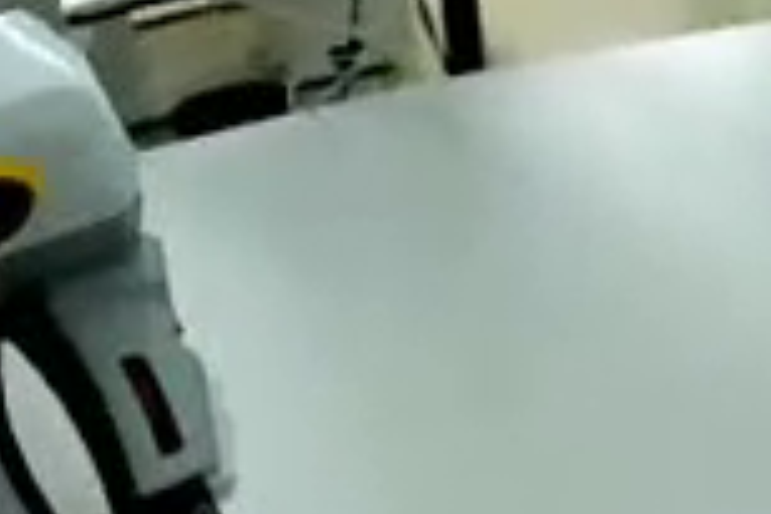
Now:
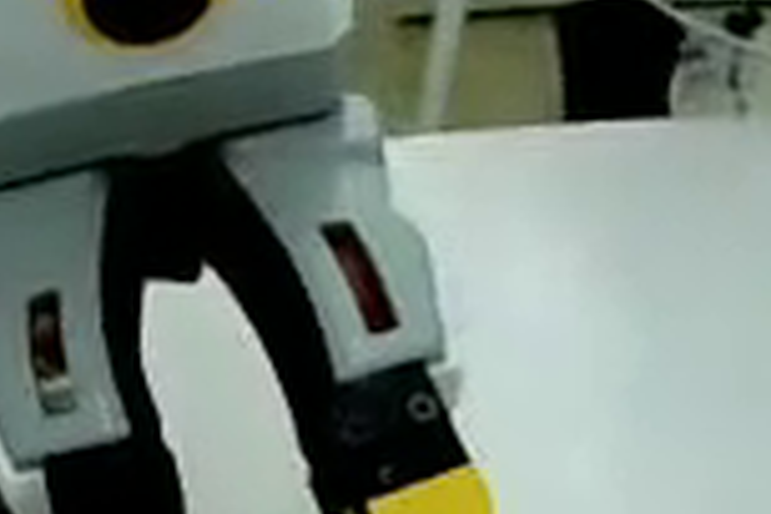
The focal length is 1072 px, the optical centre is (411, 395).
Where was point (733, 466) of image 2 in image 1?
[405, 330]
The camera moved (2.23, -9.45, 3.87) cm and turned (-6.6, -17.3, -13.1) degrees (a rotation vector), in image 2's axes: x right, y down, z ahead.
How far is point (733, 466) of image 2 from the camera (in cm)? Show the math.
Match in image 1: (405, 330)
Lens distortion: too large to triangulate
Depth ≈ 41.2 cm
